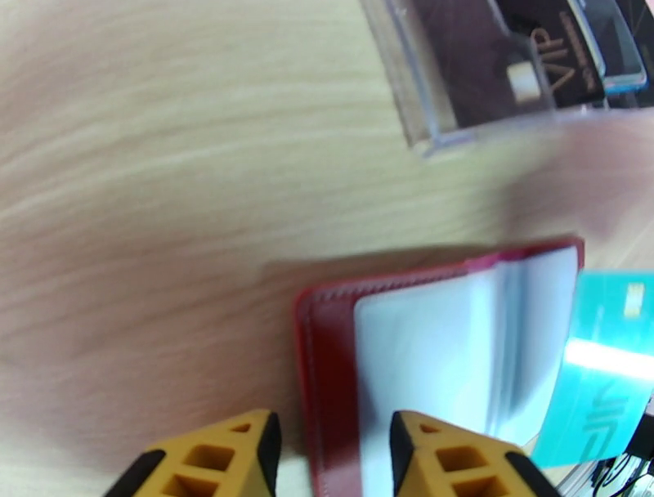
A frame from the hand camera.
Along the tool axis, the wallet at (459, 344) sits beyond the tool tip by 0.023 m.
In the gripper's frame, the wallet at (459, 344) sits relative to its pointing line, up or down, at 0.008 m up.
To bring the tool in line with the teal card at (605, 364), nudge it right.
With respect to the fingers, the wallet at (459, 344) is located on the right.
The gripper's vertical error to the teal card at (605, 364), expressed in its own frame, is 0.010 m up.
